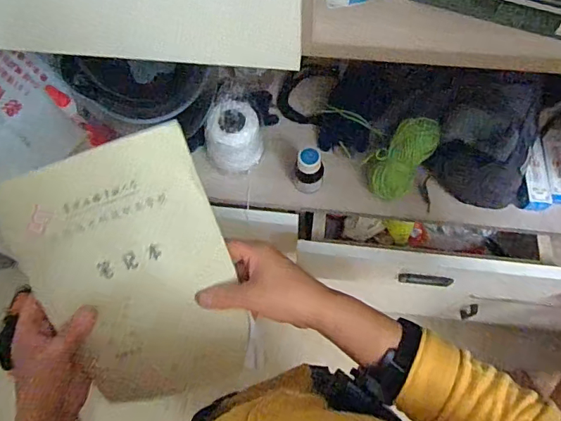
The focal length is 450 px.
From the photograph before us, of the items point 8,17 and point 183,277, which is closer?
point 183,277

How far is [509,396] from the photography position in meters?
0.392

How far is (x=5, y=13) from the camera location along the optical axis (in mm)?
592

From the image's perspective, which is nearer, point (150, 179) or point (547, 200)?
point (150, 179)

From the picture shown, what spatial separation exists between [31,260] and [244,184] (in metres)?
0.306

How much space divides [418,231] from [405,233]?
0.024 metres

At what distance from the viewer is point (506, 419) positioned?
15.04 inches

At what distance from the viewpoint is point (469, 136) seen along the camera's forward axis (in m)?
0.587

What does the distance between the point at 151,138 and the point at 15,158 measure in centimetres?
34.7

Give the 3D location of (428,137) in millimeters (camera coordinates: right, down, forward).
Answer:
(200, -101, 594)

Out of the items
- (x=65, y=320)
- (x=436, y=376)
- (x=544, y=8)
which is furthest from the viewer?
(x=65, y=320)

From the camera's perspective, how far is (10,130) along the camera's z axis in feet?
2.036

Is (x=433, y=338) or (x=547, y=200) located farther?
(x=547, y=200)

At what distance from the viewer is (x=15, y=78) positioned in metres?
0.617

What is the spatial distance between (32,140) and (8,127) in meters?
0.035

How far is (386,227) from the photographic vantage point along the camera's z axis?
29.24 inches

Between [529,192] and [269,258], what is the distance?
399 millimetres

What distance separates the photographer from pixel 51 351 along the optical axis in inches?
17.56

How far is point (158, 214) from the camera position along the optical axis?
425 millimetres

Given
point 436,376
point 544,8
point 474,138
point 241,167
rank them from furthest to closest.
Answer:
point 241,167, point 474,138, point 436,376, point 544,8

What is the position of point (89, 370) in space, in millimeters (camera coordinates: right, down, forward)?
(-183, 150, 456)

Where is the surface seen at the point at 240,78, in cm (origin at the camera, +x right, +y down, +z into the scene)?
(-6.3, -21.2, 68.7)

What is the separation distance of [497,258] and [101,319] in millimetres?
577
